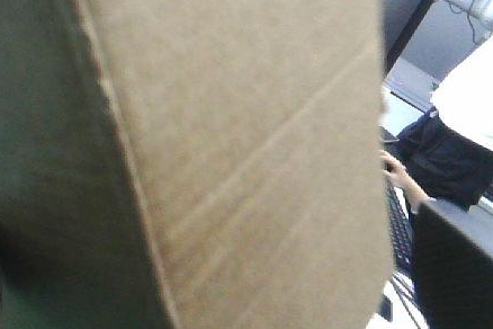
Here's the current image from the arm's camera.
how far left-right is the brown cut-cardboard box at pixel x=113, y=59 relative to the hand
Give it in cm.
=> 1.4 centimetres to the left
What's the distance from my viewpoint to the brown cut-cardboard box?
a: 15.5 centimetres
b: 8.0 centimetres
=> b
